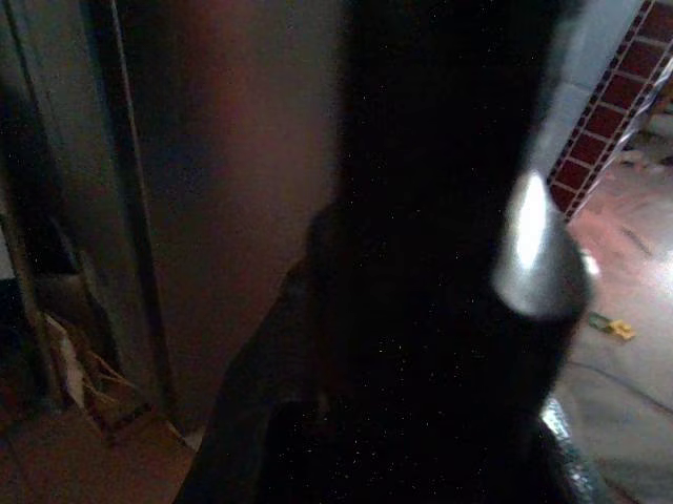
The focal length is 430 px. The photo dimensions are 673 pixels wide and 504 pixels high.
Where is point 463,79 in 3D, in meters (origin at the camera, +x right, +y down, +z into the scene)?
(0.015, -0.021, 0.054)

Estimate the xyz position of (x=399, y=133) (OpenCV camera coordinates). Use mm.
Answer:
(8, -15, 56)

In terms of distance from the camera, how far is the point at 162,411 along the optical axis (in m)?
0.761

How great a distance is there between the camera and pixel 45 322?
750 mm

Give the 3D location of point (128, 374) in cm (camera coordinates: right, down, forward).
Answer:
(-37.9, 22.0, 76.8)

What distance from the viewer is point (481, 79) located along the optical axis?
0.053 metres

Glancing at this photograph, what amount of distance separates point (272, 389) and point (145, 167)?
462mm

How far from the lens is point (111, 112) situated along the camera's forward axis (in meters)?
0.419

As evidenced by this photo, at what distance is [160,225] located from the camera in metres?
0.518

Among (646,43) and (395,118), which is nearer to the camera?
(395,118)

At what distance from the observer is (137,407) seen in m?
0.881

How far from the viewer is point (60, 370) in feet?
2.645

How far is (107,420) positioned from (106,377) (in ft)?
0.404

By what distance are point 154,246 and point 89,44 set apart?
233mm

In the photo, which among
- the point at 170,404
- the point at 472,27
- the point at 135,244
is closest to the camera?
the point at 472,27

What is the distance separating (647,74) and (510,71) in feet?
2.598

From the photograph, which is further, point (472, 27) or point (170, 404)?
point (170, 404)

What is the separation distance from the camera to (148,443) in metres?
0.879

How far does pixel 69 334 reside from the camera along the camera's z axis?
0.736 m

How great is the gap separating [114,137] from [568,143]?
2.419 feet

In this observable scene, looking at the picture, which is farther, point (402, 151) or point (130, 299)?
point (130, 299)

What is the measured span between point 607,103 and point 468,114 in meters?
0.815

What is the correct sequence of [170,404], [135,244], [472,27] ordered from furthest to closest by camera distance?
[170,404] → [135,244] → [472,27]
